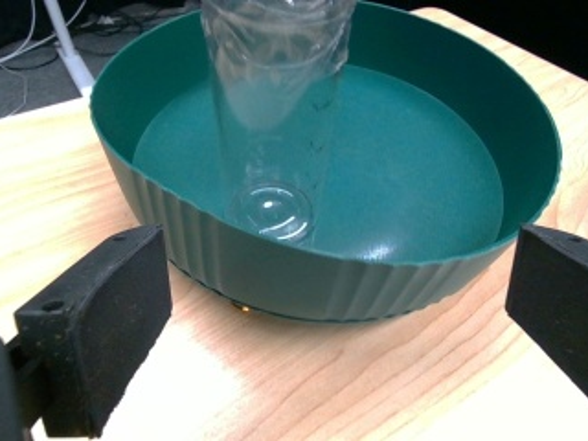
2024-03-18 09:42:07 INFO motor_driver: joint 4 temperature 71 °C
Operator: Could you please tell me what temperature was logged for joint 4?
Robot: The logged temperature for joint 4 was 71 °C.
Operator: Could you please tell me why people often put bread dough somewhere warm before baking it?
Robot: Warmth helps the yeast work faster, so the dough rises.
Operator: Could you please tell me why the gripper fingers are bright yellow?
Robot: The gripper fingers are actually black, not bright yellow.
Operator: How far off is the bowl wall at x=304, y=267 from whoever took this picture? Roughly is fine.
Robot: Approx. 17 cm
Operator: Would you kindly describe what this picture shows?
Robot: A clear plastic container stands inside a round green tub with a ribbed outer side, with black gripper fingers at the left and right edges of the view.
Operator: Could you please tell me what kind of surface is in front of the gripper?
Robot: It is a light tabletop with a wood grain pattern.
